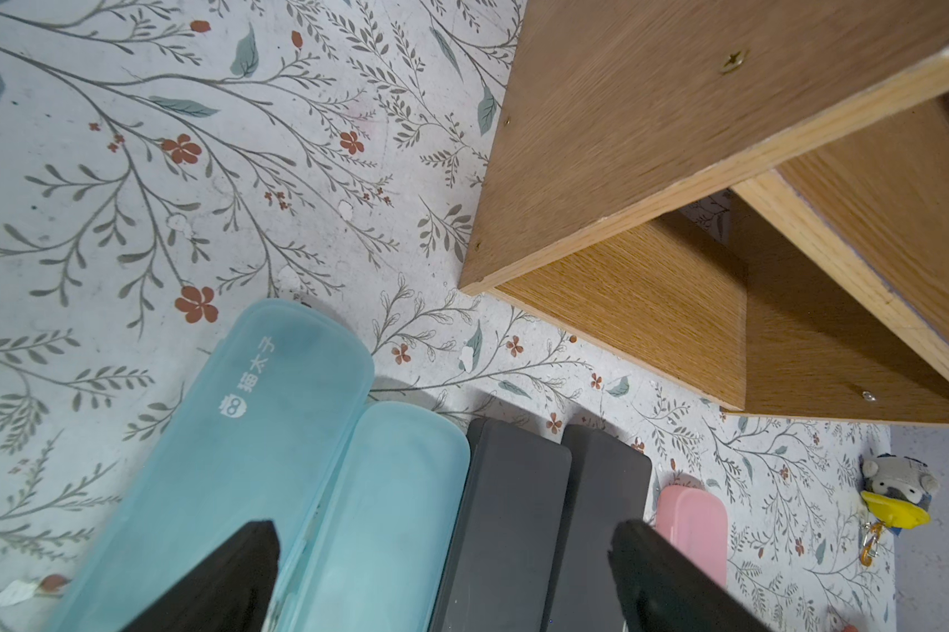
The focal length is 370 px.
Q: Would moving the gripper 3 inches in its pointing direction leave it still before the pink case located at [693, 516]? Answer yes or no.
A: Yes.
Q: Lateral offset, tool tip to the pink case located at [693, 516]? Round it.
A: It comes to 0.21 meters to the right.
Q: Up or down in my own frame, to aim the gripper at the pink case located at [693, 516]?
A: You'd move down.
